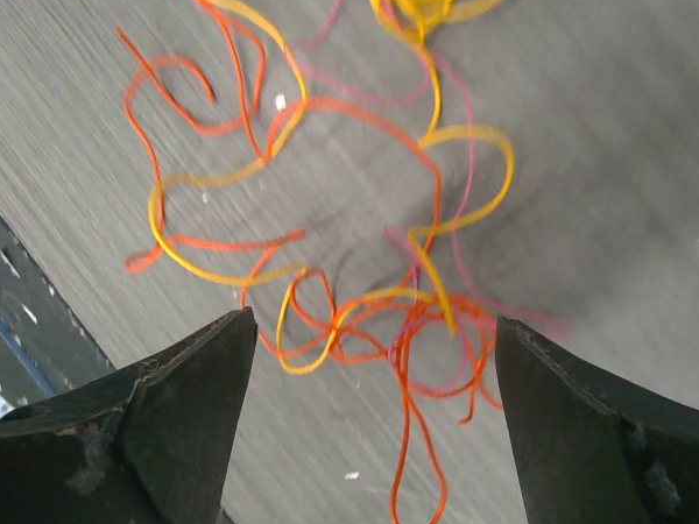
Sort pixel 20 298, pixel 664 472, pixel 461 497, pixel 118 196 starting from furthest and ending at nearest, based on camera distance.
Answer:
1. pixel 20 298
2. pixel 118 196
3. pixel 461 497
4. pixel 664 472

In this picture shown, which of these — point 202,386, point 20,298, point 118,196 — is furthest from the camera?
point 20,298

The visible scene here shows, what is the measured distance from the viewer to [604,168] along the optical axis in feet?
0.578

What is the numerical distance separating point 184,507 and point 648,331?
170mm

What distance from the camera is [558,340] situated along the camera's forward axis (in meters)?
0.199

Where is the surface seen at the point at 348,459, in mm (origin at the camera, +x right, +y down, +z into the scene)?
(0, 102, 258)

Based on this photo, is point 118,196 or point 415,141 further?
point 118,196

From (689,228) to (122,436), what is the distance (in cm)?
18.4

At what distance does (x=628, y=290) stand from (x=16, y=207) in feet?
1.070

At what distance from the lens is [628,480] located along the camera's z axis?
0.068 meters

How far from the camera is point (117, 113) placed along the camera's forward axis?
0.845 ft

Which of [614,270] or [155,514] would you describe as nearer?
[155,514]

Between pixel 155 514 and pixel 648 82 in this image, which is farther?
pixel 648 82

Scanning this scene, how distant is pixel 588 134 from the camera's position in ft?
0.576

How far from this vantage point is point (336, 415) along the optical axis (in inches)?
10.01

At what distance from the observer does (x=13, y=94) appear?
282mm

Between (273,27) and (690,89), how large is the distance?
159mm

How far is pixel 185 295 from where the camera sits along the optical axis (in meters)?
0.272

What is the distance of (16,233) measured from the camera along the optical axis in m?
0.312

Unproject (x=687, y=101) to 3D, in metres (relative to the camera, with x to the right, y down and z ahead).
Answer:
(0.113, -0.054, 0.161)

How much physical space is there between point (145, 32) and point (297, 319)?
15.1 centimetres

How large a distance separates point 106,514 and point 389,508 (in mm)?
211

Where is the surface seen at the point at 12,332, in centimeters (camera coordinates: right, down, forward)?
(-21.7, 4.6, 33.7)
